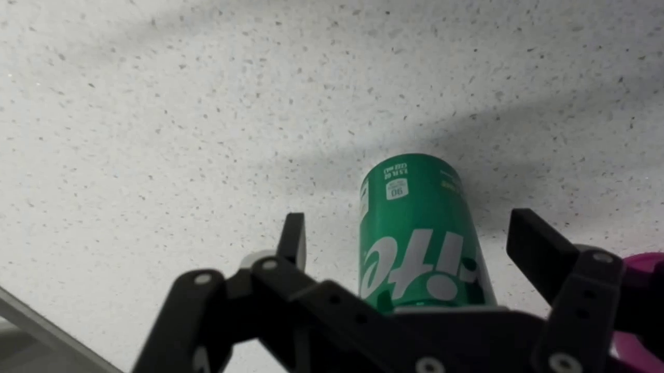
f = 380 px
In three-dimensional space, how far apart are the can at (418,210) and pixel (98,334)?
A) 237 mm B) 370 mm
B)
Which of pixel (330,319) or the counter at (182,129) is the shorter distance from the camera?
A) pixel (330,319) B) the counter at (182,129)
A)
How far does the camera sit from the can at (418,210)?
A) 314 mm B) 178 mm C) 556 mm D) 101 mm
B)
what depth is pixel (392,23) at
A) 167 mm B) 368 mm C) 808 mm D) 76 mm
A)
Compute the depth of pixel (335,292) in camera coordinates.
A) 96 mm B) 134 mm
A)
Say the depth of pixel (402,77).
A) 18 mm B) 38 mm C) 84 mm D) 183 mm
D)
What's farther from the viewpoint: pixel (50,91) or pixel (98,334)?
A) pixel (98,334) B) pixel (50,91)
A)
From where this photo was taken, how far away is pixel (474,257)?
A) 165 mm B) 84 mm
A)
